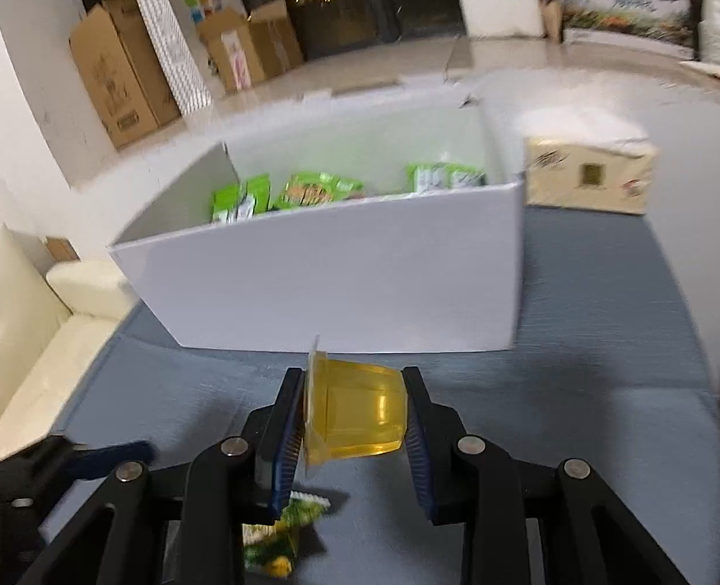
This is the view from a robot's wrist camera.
Relative to the camera, is point (349, 130) farther off than point (394, 316)? yes
I'd like the distance from the camera to point (240, 126). Tell me briefly. 444 mm or so.
How far away does point (485, 226) sit from the point where this was shot? Tell me briefly. About 157 mm.
Point (234, 227) or point (293, 311): which one is farther away from the camera? Answer in a sentence. Point (293, 311), it's more distant.
